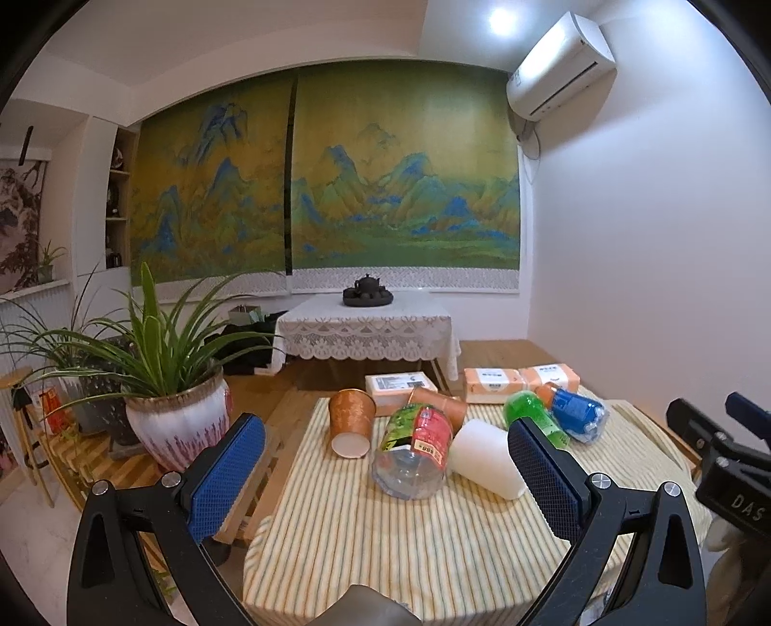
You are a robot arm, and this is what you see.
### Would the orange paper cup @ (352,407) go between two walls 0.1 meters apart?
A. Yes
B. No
A. Yes

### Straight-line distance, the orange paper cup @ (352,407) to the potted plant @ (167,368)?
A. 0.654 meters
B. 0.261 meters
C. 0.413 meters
B. 0.261 meters

